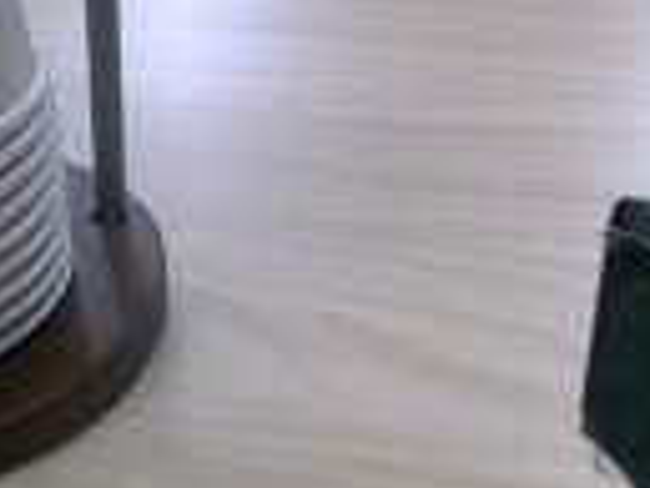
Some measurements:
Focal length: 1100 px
the spot at (581, 133) z distance from camera: 29.5 cm
viewer distance to the spot at (632, 17): 36.4 cm
depth margin the spot at (612, 153) over the spot at (188, 304): 5.8 cm
the spot at (93, 279) range from camera: 21.4 cm
